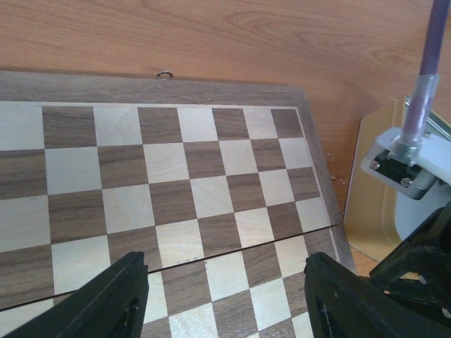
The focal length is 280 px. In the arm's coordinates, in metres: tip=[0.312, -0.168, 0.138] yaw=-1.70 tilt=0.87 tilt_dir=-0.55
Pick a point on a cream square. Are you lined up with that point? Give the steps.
Cream square: at (79, 260)
Spot straight below the gripper: (161, 268)
Gap right in the image ≈ -0.050 m
Gap up in the image ≈ 0.005 m
Image right, in the arm's axes = (cos(yaw), sin(yaw)) = (cos(-1.70), sin(-1.70)) = (-0.129, -0.992)
Image up, in the arm's axes = (-sin(yaw), cos(yaw)) = (0.992, -0.129)
Move = gap right · image right + gap up · image up = -0.050 · (-0.129, -0.992) + 0.005 · (0.992, -0.129) = (0.011, 0.049) m
New position = tip + move = (0.312, -0.168) + (0.011, 0.049) = (0.323, -0.119) m
Length of the move = √(0.011² + 0.049²) = 0.050 m
Lined up (within 0.02 m)? 0.050 ≥ 0.02, so no
